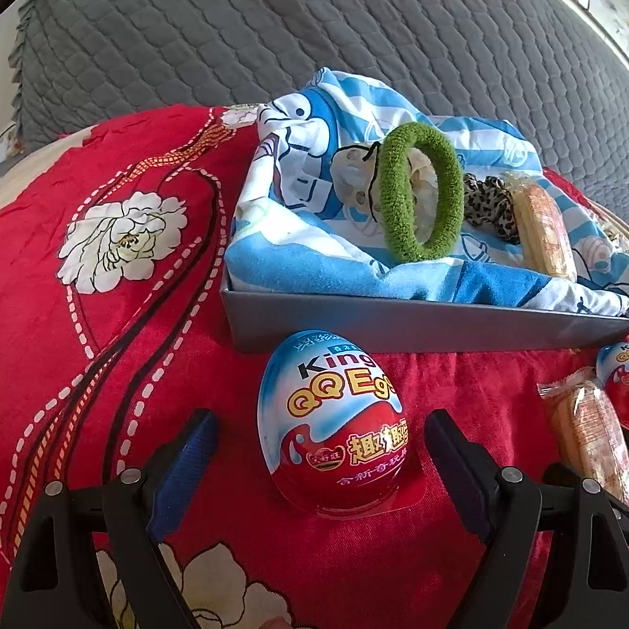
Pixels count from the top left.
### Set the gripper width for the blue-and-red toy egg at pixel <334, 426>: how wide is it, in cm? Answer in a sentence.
The real width of the blue-and-red toy egg at pixel <334, 426> is roughly 4.8 cm.

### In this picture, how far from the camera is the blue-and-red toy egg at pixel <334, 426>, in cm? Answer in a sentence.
Relative to the camera, the blue-and-red toy egg at pixel <334, 426> sits at a depth of 8.2 cm.

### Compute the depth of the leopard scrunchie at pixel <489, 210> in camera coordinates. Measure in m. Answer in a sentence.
In camera coordinates, the leopard scrunchie at pixel <489, 210> has a depth of 0.200 m.

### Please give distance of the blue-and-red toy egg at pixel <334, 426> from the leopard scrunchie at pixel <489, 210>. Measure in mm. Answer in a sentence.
From the blue-and-red toy egg at pixel <334, 426> to the leopard scrunchie at pixel <489, 210> it is 212 mm.

